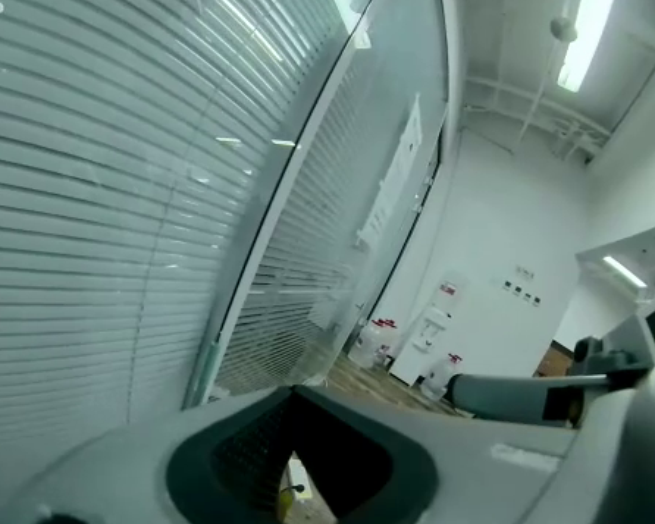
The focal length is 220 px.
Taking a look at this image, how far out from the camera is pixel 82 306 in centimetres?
18.3

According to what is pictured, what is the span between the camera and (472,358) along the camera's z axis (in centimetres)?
220.4

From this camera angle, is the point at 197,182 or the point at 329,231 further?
the point at 329,231

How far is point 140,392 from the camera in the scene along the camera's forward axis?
307 mm

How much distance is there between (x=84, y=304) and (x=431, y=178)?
288.2 centimetres

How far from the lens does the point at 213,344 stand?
414 mm

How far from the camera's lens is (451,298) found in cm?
231.4

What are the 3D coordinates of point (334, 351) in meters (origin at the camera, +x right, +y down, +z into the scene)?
(0.059, 0.627, 1.496)

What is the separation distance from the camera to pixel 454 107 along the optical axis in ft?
5.864

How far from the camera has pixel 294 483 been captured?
676 millimetres

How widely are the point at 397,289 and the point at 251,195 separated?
2414 millimetres

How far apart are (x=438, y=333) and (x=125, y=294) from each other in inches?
101.04

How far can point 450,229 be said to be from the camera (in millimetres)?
2489

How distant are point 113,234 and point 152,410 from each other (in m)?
0.430

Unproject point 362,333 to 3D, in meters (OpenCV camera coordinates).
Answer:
(0.378, 0.754, 2.297)

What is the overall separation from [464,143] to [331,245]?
2.883 m

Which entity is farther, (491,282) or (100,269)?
(491,282)

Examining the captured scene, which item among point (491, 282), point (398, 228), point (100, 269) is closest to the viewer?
point (100, 269)

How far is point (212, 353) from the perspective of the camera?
41.8cm

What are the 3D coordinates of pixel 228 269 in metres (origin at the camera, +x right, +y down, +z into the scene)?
(-0.196, 0.013, 0.412)

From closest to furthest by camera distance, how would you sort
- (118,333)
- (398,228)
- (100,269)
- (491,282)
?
(100,269), (118,333), (398,228), (491,282)

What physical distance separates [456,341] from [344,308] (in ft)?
6.035

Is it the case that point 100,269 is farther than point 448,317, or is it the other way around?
point 448,317
